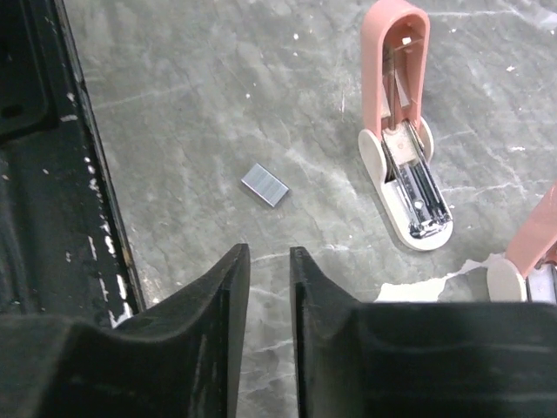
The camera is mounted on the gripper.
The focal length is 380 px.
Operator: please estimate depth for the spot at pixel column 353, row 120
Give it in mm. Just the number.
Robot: 201
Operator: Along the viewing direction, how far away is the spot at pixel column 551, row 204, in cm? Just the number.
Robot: 14.2
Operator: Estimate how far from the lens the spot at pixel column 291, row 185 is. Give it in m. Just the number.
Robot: 0.195
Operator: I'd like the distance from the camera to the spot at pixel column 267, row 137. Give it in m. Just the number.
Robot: 0.199
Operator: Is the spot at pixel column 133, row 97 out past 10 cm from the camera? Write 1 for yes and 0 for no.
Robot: 1
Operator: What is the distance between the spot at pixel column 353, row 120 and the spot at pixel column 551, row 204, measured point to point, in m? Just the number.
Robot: 0.098
